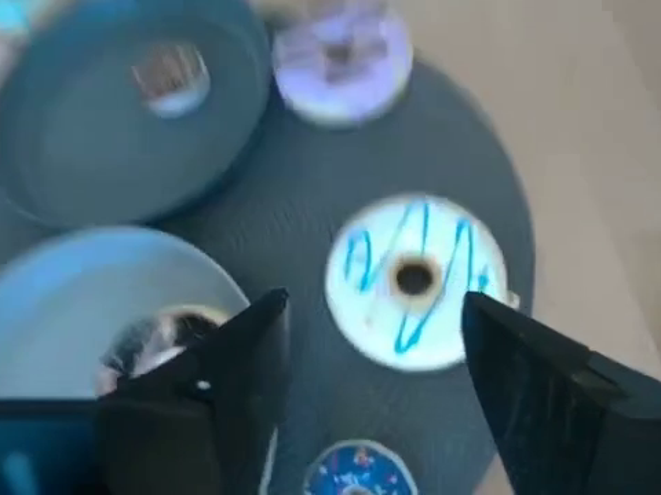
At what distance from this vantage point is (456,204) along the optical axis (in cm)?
23.9

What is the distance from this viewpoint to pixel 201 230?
26.1cm

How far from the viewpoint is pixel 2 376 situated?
0.247 m

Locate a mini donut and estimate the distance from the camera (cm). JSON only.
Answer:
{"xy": [358, 469], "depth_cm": 18.5}

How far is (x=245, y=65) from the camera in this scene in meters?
0.291

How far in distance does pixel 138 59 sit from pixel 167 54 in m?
0.041

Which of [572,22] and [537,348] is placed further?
[572,22]

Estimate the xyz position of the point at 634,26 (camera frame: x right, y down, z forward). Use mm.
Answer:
(180, -131, 259)

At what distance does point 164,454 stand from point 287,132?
24.6 cm

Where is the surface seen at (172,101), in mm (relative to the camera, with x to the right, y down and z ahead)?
(-97, -90, 276)

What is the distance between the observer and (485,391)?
9.3 centimetres

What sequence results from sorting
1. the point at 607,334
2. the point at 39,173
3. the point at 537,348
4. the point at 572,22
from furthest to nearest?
the point at 39,173 > the point at 572,22 > the point at 607,334 > the point at 537,348

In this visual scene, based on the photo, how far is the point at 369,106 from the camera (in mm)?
249

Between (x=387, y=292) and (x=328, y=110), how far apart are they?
112 mm

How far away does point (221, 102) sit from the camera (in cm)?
28.7

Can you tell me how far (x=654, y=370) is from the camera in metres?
0.196

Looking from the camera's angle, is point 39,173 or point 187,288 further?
point 39,173

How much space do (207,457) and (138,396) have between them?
1.2cm
